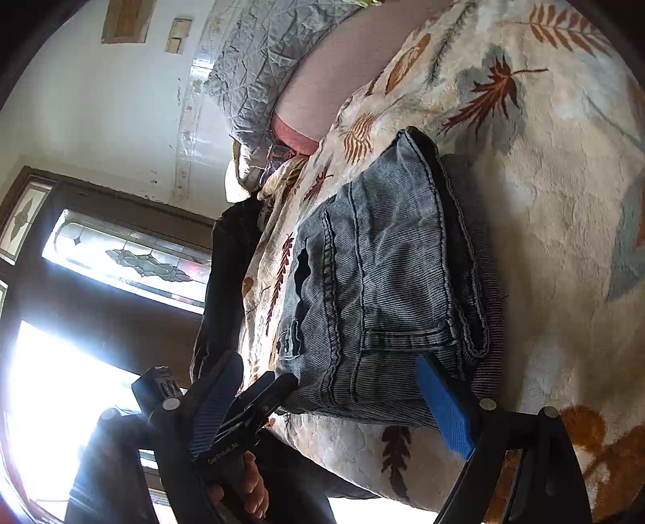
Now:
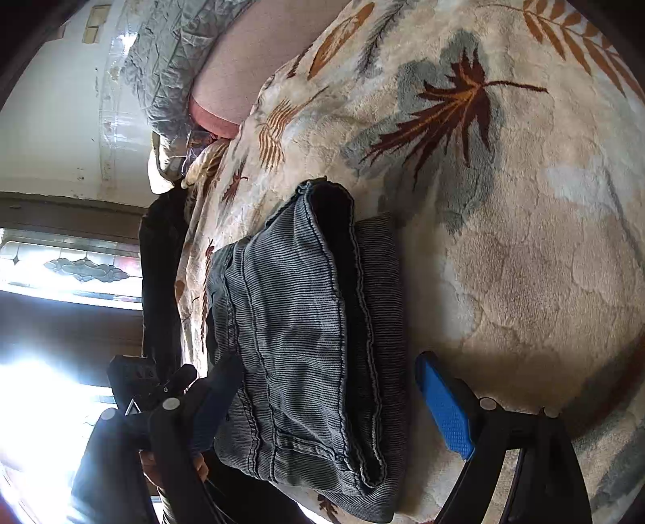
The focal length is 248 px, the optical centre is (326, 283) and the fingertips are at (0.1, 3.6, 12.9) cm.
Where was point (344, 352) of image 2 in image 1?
[443, 221]
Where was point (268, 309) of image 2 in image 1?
[372, 215]
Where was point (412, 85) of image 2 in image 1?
[466, 85]
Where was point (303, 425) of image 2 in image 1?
[400, 311]
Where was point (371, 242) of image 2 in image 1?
[452, 165]
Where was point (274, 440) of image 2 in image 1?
[362, 345]
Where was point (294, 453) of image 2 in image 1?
[384, 353]
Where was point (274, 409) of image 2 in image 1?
[367, 309]
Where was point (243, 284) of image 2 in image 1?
[349, 205]
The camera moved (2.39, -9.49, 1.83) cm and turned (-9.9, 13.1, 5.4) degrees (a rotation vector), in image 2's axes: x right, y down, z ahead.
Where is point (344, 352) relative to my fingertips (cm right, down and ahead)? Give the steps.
Match in image 1: (443, 221)
Lens distortion: large, but it mostly cancels out here
With the camera's turn undone = (443, 221) rotated by (9.9, -13.1, -5.4) degrees = (376, 171)
Disparity in y = 171 - 352 = -181 px
Pixels from centre = 171 - 283 = -112 px
Depth = (focal length · move down - pixels from centre · move ahead) / disparity = (248 · (-9.49) - (-112) · 1.83) / (-181) = (-2353.52 - (-204.96)) / (-181) = -2148.56 / (-181) = 11.9 cm
Right of the camera = (x - centre x) · depth / focal length = (344 - 326) · 11.9 / 248 = 0.9 cm
Down from the camera = (y - centre y) · depth / focal length = (352 - 283) · 11.9 / 248 = 3.3 cm
From the fingertips = (right, down, depth) - fingertips = (0.9, 3.3, 11.9) - (0.1, 3.6, 12.9) = (0.8, -0.3, -1.0) cm
Would the fingertips close on that exact spot? yes
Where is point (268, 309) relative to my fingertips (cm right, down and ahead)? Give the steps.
Match in image 1: (372, 215)
Lens distortion: small
With the camera's turn undone = (372, 215) rotated by (9.9, -13.1, -5.4) degrees = (307, 166)
Disparity in y = 166 - 309 = -143 px
Pixels from centre = 166 - 283 = -117 px
Depth = (focal length · move down - pixels from centre · move ahead) / disparity = (248 · (-9.49) - (-117) · 1.83) / (-143) = (-2353.52 - (-214.11)) / (-143) = -2139.41 / (-143) = 15.0 cm
Right of the camera = (x - centre x) · depth / focal length = (268 - 326) · 15.0 / 248 = -3.5 cm
Down from the camera = (y - centre y) · depth / focal length = (309 - 283) · 15.0 / 248 = 1.6 cm
From the fingertips = (right, down, depth) - fingertips = (-3.5, 1.6, 15.0) - (0.1, 3.6, 12.9) = (-3.6, -2.0, 2.1) cm
Would the fingertips close on that exact spot? no
